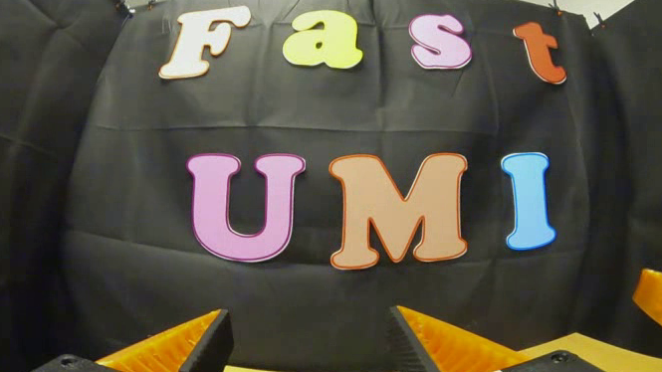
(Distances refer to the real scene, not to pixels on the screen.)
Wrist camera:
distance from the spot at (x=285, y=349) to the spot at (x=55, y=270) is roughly 28 inches
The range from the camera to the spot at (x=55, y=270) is 25 inches.
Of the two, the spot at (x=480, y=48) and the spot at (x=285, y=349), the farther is the spot at (x=480, y=48).
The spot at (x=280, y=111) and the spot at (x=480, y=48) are 24 inches apart.
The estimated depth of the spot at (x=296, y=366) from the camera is 25 inches.
